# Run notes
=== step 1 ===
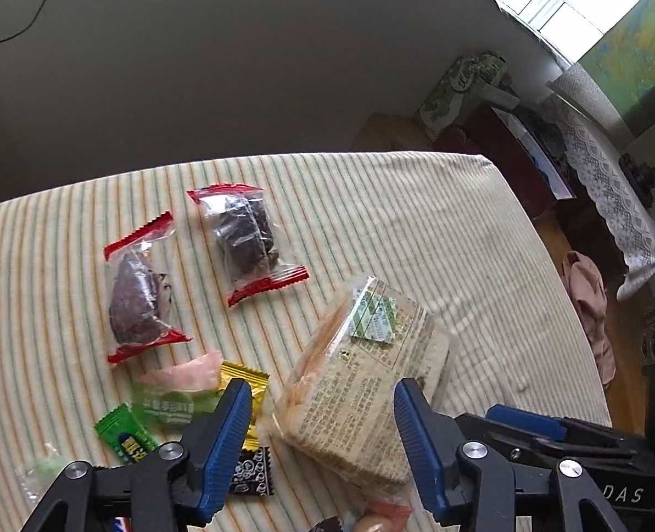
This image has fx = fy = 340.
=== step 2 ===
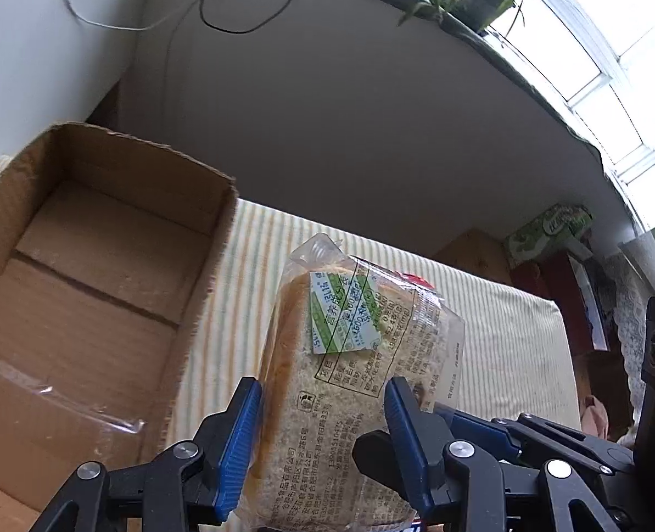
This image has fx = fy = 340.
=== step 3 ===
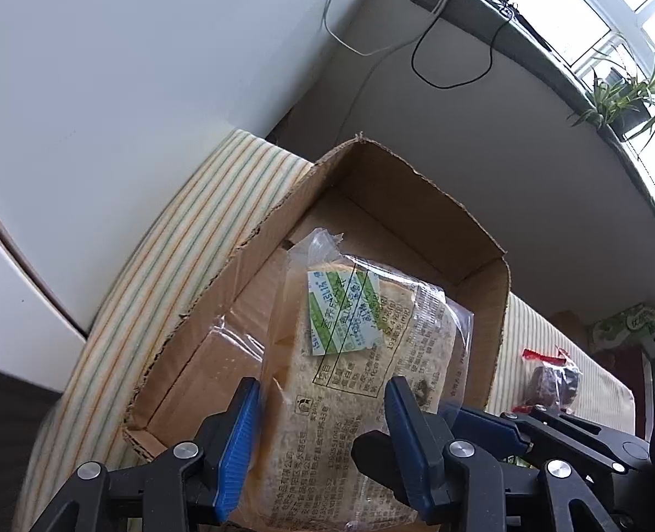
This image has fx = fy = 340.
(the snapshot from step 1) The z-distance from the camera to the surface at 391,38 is 23.4in.
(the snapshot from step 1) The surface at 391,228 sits 11.0in from the camera.
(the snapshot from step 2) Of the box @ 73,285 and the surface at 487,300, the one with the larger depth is the surface at 487,300.
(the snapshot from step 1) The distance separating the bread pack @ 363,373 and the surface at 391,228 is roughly 5.6in.
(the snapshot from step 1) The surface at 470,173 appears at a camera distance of 14.9in.
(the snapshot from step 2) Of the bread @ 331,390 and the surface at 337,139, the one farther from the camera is the surface at 337,139.
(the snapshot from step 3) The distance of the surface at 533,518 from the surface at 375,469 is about 2.4in.
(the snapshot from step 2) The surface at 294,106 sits 23.9in from the camera.
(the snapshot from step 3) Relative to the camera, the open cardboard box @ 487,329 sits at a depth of 9.1in.
